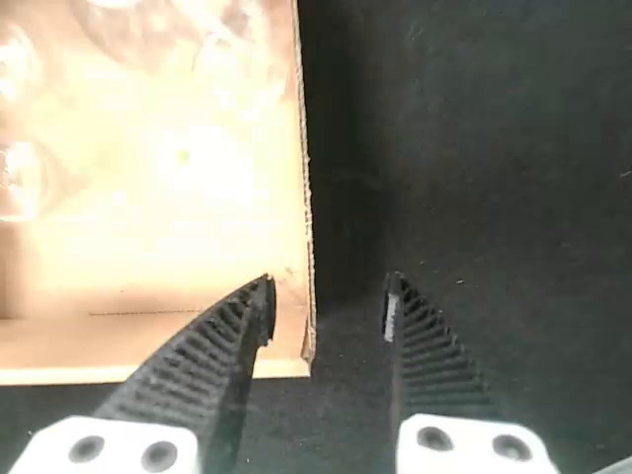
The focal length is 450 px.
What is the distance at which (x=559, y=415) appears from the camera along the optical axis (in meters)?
0.196

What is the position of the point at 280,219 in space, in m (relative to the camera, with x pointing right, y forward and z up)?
(-0.012, 0.190, 0.005)

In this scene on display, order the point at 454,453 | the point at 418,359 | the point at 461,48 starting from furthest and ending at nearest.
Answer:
the point at 461,48
the point at 418,359
the point at 454,453

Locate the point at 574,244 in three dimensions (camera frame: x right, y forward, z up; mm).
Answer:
(108, 185, -5)

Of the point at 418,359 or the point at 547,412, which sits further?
the point at 547,412

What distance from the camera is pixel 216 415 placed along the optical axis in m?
0.083

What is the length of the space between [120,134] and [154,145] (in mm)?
15

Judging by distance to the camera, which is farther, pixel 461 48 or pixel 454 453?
pixel 461 48

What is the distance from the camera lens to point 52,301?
20.2 centimetres

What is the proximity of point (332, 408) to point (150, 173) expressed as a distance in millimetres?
131

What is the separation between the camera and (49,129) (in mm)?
191

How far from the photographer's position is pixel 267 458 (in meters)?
0.208

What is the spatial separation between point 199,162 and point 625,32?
0.576 ft

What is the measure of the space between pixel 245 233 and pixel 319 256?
3.3cm

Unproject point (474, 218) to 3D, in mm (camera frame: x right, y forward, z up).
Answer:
(68, 186, 6)

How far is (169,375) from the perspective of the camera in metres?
0.092

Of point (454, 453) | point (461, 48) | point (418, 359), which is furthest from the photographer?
point (461, 48)

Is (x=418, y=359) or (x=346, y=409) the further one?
(x=346, y=409)

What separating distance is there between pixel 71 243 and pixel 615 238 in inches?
9.04

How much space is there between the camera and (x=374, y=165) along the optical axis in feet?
0.609

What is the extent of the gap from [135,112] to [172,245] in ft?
0.190

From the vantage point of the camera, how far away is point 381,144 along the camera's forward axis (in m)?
0.184

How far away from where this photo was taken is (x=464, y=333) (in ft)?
0.634
